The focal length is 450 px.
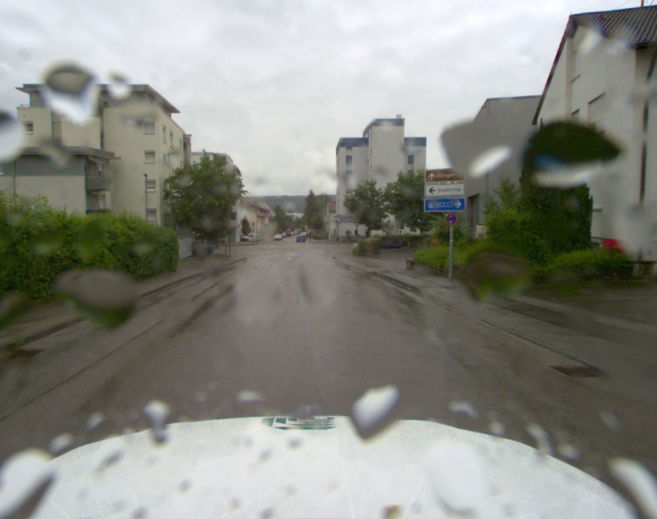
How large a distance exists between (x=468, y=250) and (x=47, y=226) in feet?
49.0

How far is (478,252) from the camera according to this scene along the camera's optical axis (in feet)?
61.8

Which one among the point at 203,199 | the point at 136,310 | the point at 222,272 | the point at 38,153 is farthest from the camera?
the point at 203,199

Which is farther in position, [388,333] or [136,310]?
[136,310]

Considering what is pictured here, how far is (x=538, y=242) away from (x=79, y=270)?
13621 mm

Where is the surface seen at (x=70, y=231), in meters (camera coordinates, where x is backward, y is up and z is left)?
(-11.70, 0.74, 7.05)

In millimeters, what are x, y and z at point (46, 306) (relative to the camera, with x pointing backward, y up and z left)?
(-10081, -1093, 6636)

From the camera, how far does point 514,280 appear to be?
47.6ft

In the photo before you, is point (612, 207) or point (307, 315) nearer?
point (307, 315)

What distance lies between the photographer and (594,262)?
14.1m

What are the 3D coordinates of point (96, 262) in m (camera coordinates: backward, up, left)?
(-13.15, -0.08, 7.10)

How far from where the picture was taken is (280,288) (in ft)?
49.0

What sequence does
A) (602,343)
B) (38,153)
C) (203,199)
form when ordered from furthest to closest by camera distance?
(203,199) → (38,153) → (602,343)

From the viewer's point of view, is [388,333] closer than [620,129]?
Yes

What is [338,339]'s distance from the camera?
7.28 m

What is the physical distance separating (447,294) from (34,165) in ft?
112

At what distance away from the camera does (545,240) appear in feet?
48.2

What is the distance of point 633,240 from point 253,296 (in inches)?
469

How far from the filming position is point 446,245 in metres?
21.2

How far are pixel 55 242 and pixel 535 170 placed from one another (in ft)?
50.7

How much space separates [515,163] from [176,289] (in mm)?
24443

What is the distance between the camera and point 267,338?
730 centimetres

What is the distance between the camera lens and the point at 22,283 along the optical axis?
9.72 meters
